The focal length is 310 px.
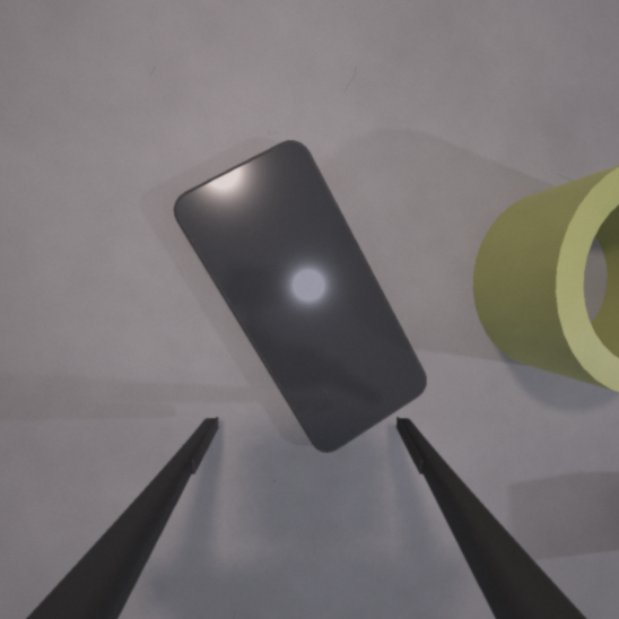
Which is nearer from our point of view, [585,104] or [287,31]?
[287,31]

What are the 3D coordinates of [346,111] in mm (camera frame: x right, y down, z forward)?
(18, -98, 151)

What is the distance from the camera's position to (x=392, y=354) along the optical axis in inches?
6.11

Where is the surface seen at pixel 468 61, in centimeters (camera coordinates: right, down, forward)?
(8.3, -12.9, 15.9)

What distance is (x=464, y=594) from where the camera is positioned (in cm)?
18.3

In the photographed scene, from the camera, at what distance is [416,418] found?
16.9 centimetres

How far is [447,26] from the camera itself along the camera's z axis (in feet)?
0.511

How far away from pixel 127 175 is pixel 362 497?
7.81 inches

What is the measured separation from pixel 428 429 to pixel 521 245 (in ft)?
0.346

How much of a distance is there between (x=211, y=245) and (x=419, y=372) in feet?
0.392

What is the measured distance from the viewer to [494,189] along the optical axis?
16.7 cm

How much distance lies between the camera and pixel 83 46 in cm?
13.1

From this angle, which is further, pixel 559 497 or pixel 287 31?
pixel 559 497

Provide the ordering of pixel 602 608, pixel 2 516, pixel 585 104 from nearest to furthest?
pixel 2 516 → pixel 585 104 → pixel 602 608

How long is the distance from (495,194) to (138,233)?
7.23 inches

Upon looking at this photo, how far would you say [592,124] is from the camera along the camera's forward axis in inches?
6.84

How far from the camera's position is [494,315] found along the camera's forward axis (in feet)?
0.519
